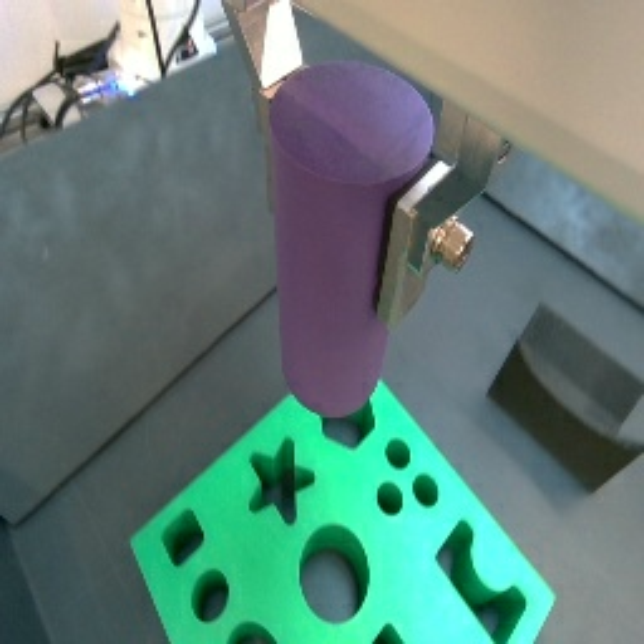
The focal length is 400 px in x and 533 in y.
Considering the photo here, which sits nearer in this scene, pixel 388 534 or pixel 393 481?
pixel 388 534

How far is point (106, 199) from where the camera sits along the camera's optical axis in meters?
0.366

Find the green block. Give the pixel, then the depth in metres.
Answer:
[240,542], 0.296 metres

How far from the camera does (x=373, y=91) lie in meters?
0.126

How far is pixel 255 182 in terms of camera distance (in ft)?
1.494

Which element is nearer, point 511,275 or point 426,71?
point 426,71

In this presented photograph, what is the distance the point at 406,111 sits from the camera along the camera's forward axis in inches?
4.77

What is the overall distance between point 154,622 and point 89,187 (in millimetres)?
287

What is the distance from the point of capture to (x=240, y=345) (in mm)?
443

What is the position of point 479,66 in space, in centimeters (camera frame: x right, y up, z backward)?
(2.5, 2.9, -5.9)

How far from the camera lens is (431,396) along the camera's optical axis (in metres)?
0.423

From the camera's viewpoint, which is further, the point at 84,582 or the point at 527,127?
the point at 84,582

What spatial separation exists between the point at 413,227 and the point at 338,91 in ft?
0.147

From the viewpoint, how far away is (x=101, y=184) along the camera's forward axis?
0.362 m

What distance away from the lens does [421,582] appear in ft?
0.948

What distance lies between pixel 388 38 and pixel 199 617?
315 mm

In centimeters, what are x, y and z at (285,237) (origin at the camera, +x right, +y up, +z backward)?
(-0.9, 2.1, -12.7)

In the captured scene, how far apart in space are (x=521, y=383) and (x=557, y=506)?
9.2 centimetres
